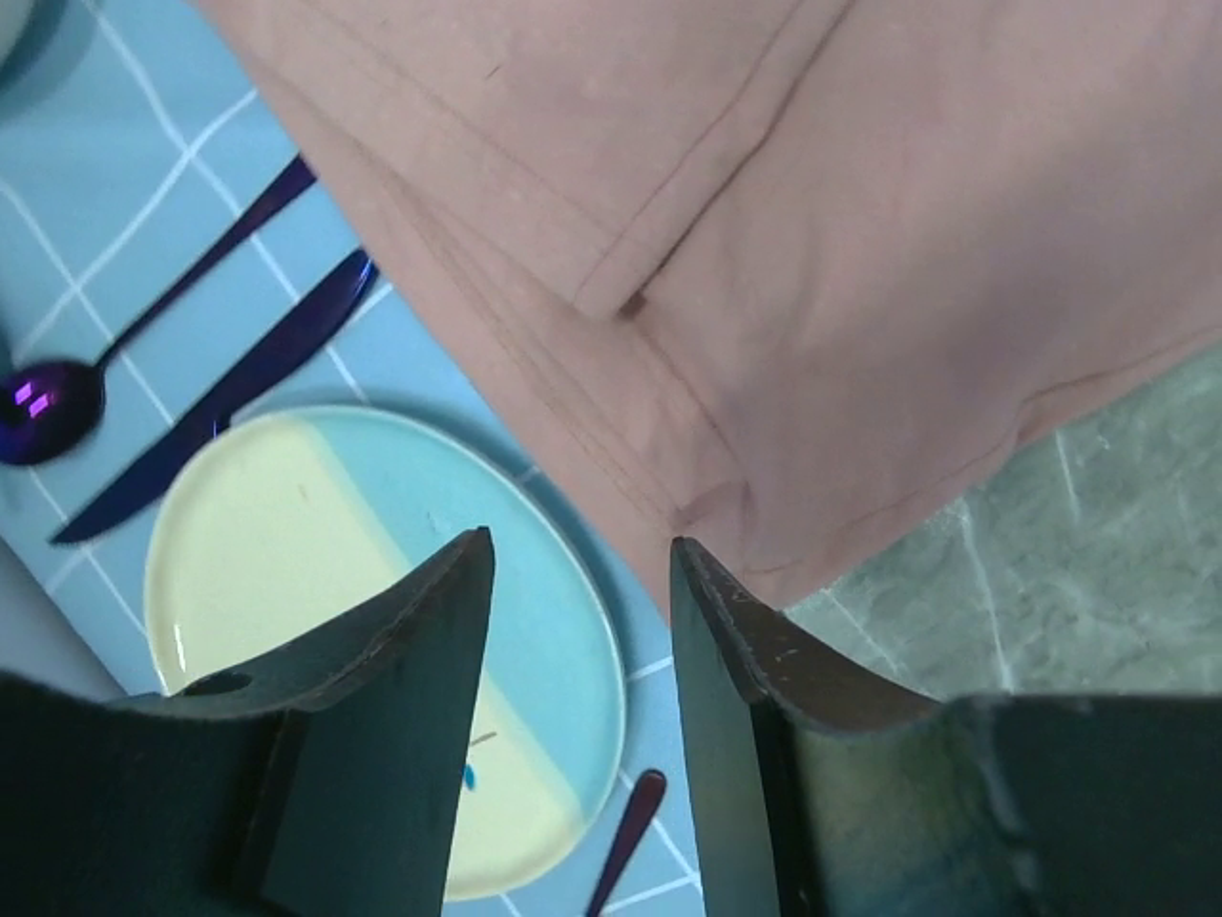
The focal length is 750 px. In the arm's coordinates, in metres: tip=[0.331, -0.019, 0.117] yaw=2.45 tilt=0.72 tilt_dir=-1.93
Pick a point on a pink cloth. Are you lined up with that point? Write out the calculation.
Pink cloth: at (770, 262)
Going straight down, the gripper lands at: (675, 460)
Error right in the image ≈ 0.026 m
Error up in the image ≈ 0.062 m
Image right, in the arm's axes = (cos(yaw), sin(yaw)) = (cos(2.45), sin(2.45)) = (-0.770, 0.638)
Image up, in the arm's axes = (-sin(yaw), cos(yaw)) = (-0.638, -0.770)
Move = error right · image right + error up · image up = 0.026 · (-0.770, 0.638) + 0.062 · (-0.638, -0.770) = (-0.060, -0.031) m
Goal = tip + move = (0.331, -0.019) + (-0.060, -0.031) = (0.271, -0.050) m
Distance to move = √((-0.060)² + (-0.031)²) = 0.068 m
Lined up (within 0.02 m)? 0.068 ≥ 0.02, so no
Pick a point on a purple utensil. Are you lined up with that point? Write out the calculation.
Purple utensil: at (52, 400)
Going straight down, the gripper lands at: (675, 460)
Error right in the image ≈ -0.249 m
Error up in the image ≈ 0.011 m
Image right, in the arm's axes = (cos(yaw), sin(yaw)) = (cos(2.45), sin(2.45)) = (-0.770, 0.638)
Image up, in the arm's axes = (-sin(yaw), cos(yaw)) = (-0.638, -0.770)
Move = error right · image right + error up · image up = -0.249 · (-0.770, 0.638) + 0.011 · (-0.638, -0.770) = (0.185, -0.167) m
Goal = tip + move = (0.331, -0.019) + (0.185, -0.167) = (0.516, -0.186) m
Distance to move = √(0.185² + (-0.167)²) = 0.249 m
Lined up (within 0.02 m)? 0.249 ≥ 0.02, so no
